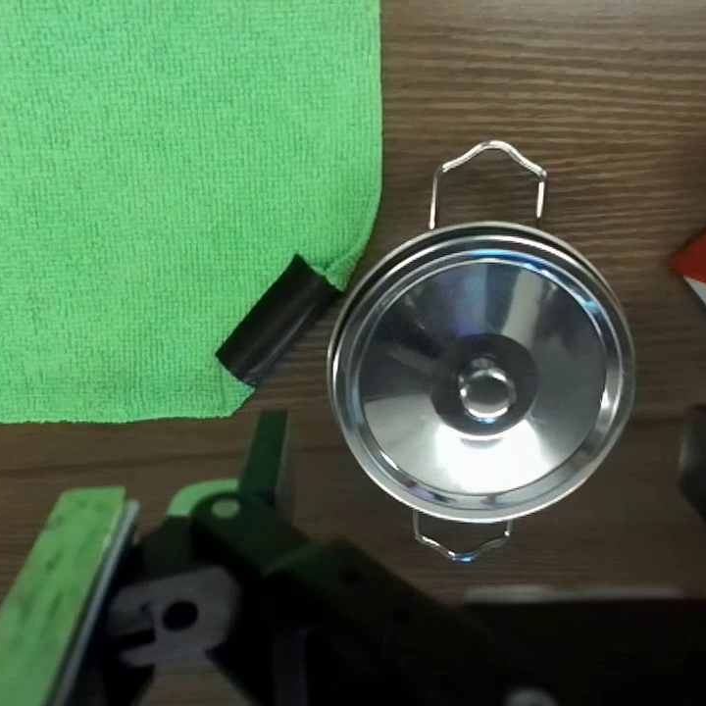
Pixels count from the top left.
> The lid at (480, 374) less wide than 6 cm? Reply YES or NO.
NO
> camera to the lid at (480, 374) distance pls
(Unit: cm) Digits only.
24.4
